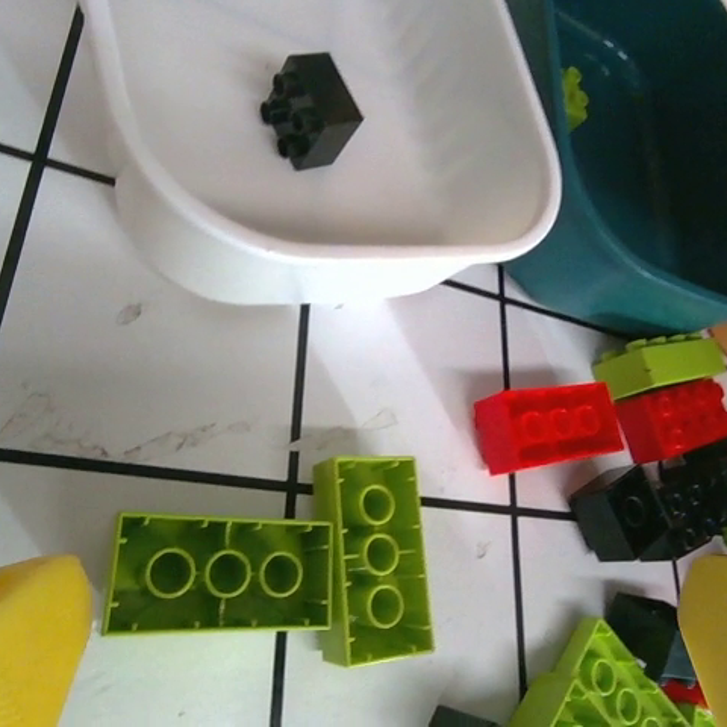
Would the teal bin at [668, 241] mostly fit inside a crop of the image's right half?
Yes
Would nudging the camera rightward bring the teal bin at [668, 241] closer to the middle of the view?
Yes
